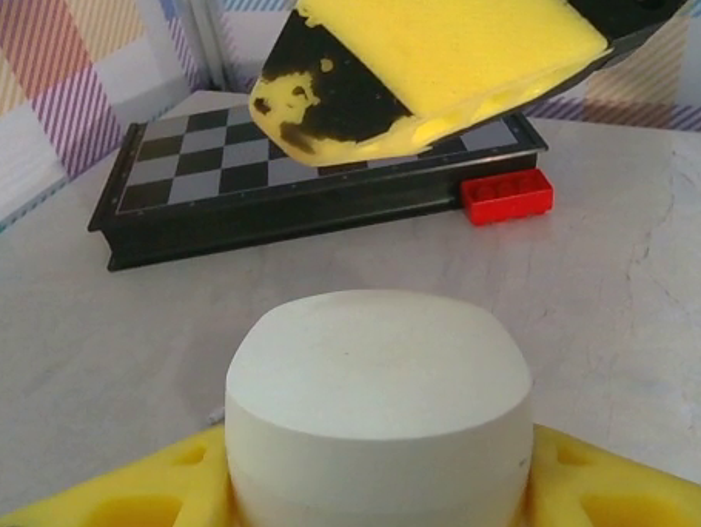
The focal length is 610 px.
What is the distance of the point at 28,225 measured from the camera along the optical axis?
0.56 meters

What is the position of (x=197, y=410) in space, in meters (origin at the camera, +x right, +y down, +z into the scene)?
(-0.090, 0.087, 0.367)

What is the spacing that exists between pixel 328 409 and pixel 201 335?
14.43 inches

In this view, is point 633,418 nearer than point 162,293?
Yes

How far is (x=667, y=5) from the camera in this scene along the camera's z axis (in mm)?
106

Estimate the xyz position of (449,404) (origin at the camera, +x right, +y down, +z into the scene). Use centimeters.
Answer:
(1.1, 1.5, 6.5)

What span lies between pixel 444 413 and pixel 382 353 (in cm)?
1.3

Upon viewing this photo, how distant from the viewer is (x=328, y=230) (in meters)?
0.48

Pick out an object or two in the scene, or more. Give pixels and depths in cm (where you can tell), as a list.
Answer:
- chessboard (308, 173)
- white case (378, 404): 6.5 cm
- red brick (507, 193): 45.2 cm

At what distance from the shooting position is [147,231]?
1.543 feet

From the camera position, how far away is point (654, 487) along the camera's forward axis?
0.07 m

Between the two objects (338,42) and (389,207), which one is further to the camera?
(389,207)

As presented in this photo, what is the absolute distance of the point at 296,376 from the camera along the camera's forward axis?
0.234 feet

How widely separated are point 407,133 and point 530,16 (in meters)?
0.03

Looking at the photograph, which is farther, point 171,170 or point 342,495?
point 171,170

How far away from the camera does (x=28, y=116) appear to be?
23.30 inches

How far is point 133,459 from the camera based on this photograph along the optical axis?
1.139 ft

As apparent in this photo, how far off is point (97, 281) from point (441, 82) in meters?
0.44
